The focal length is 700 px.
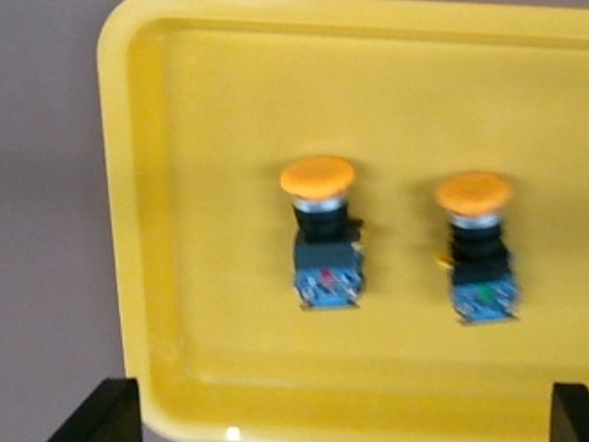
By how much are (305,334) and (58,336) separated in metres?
0.150

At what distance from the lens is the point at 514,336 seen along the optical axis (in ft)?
1.356

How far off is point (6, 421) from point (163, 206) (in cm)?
19.3

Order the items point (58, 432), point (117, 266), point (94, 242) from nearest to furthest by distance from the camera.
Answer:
1. point (58, 432)
2. point (117, 266)
3. point (94, 242)

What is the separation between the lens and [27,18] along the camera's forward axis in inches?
14.84

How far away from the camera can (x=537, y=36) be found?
1.108 ft

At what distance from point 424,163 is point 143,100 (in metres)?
0.151

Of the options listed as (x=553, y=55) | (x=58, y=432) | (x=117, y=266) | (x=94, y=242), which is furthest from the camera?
(x=94, y=242)

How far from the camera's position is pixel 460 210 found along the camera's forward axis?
350mm

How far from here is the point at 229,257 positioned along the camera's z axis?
419 mm

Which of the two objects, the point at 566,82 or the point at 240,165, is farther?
the point at 240,165

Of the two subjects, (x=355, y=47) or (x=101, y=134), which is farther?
(x=101, y=134)

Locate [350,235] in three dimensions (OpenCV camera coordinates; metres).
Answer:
(0.031, 0.007, 0.380)

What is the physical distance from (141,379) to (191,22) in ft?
0.672

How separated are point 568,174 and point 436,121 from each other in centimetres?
7.9

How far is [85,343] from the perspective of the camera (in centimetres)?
45.6

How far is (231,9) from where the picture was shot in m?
0.336

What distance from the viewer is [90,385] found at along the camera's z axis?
469 mm

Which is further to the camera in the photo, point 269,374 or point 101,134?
point 269,374

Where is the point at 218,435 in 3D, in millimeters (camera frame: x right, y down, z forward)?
(-43, 126, 439)

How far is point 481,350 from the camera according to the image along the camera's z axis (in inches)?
16.56

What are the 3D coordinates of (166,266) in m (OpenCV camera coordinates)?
(-0.071, 0.024, 0.416)

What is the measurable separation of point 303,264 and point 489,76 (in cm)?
14.0
